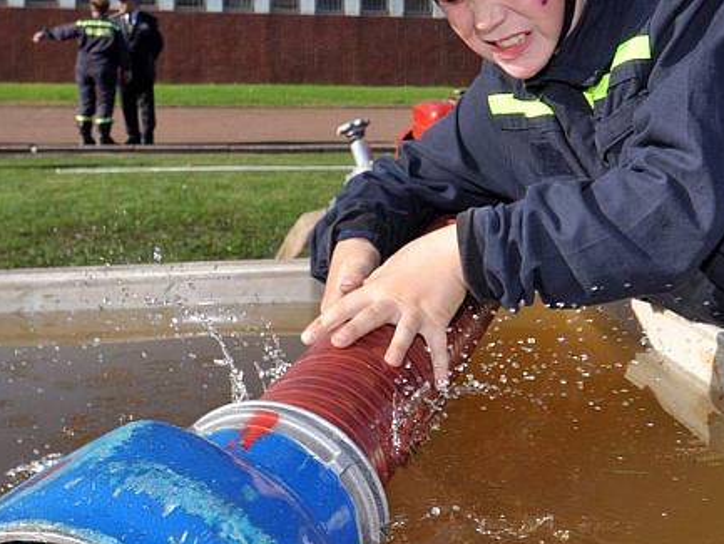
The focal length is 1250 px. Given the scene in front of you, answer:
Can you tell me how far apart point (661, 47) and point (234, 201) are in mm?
5876

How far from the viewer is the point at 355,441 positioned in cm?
201

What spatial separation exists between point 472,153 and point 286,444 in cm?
119

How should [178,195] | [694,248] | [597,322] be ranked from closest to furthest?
[694,248] < [597,322] < [178,195]

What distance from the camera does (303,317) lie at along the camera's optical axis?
164 inches

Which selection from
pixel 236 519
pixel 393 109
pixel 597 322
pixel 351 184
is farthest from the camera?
pixel 393 109

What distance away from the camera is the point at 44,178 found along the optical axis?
31.6 feet

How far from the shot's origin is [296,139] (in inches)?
644

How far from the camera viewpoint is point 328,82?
3179 centimetres

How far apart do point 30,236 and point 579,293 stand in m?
5.09

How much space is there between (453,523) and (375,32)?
3016 centimetres

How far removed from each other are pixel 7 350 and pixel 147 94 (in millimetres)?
11657

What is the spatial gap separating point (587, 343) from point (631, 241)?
5.59 ft

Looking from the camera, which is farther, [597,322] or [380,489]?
[597,322]

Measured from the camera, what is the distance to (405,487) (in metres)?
2.55

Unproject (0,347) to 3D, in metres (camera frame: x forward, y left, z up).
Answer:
(3.81, 1.10, -0.23)

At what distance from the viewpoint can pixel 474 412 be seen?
3.06 meters

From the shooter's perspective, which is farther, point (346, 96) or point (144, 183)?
point (346, 96)

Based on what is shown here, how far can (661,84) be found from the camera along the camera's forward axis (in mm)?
2147

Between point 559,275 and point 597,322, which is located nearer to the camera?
point 559,275

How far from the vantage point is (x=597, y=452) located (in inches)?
107

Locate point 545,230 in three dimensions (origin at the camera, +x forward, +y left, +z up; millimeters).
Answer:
(2031, -300, 68)

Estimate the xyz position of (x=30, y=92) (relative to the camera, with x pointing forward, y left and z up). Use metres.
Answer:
(25.84, 6.84, 3.70)
